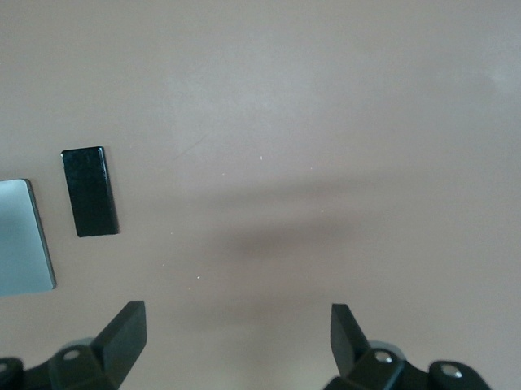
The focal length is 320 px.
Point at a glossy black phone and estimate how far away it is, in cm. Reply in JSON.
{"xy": [91, 197], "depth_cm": 55.7}
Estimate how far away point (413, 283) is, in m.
0.597
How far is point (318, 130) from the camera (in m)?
0.545
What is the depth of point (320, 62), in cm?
52.6
